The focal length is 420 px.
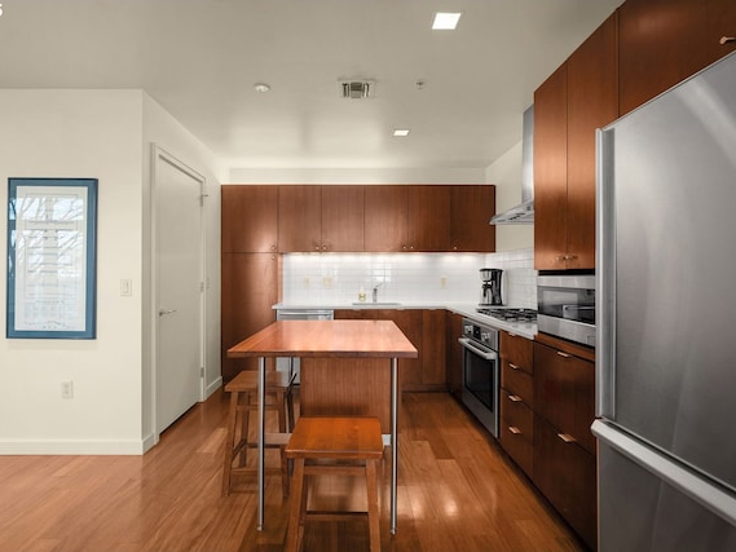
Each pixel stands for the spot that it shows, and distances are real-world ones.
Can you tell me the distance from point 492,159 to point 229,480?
404 cm

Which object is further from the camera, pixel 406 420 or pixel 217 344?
pixel 217 344

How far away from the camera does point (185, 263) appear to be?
377 centimetres

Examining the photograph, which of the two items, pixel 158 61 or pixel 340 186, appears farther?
pixel 340 186

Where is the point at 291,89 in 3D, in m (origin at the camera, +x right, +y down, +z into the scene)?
(-0.53, -1.29, 2.92)

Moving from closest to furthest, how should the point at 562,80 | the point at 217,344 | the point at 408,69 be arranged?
the point at 562,80 < the point at 408,69 < the point at 217,344

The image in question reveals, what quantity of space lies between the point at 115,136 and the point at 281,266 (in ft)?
7.97

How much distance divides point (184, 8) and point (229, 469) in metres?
2.40

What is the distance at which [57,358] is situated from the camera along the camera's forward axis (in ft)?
9.53

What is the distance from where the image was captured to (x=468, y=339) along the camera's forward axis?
373 centimetres

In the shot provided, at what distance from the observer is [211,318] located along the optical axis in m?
4.46

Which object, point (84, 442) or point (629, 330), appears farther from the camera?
point (84, 442)

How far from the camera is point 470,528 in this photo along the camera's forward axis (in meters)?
2.09

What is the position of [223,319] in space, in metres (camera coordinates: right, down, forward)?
(-1.63, 0.50, 4.73)

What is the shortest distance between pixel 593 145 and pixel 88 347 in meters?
3.29

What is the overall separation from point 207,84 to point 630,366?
2.91 metres

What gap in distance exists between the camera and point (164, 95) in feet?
9.90

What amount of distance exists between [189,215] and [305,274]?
5.38ft

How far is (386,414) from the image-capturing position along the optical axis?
2.38 metres

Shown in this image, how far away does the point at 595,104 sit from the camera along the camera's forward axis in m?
1.91

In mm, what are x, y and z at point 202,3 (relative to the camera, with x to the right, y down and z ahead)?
(-788, -1297, 1997)

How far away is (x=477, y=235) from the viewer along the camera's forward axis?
4.86m

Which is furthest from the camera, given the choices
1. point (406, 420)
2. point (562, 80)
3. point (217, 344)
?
point (217, 344)
